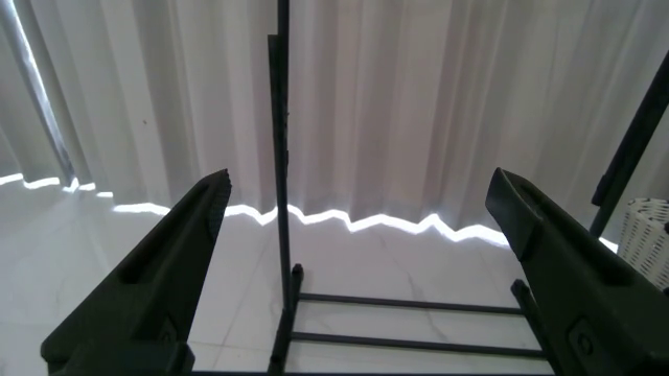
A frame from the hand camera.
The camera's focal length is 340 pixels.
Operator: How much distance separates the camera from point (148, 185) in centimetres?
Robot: 133
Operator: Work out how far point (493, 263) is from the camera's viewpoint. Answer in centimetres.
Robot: 120
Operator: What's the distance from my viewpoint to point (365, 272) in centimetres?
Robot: 114
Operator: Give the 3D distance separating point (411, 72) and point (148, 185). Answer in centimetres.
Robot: 106
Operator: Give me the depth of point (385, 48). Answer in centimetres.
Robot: 106
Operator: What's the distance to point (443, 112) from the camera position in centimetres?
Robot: 113
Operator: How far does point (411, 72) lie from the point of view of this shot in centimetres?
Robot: 109
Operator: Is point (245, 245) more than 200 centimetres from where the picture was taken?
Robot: no
